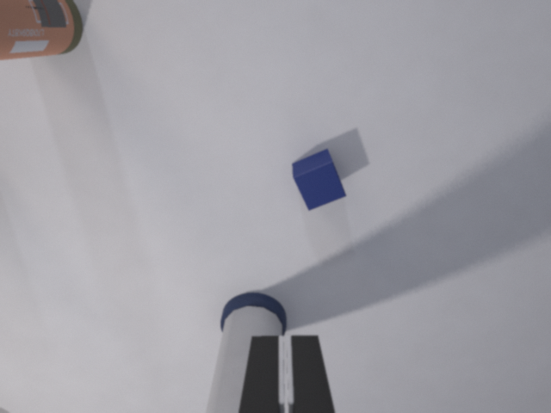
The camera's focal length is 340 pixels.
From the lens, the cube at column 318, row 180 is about 0.333 metres away.
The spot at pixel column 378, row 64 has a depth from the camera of 0.322 metres.
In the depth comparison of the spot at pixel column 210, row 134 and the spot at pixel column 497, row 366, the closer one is the spot at pixel column 210, row 134.
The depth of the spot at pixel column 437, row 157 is 0.362 metres.
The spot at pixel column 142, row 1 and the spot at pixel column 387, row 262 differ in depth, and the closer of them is the spot at pixel column 142, row 1.
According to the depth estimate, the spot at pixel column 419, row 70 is 0.324 metres from the camera.
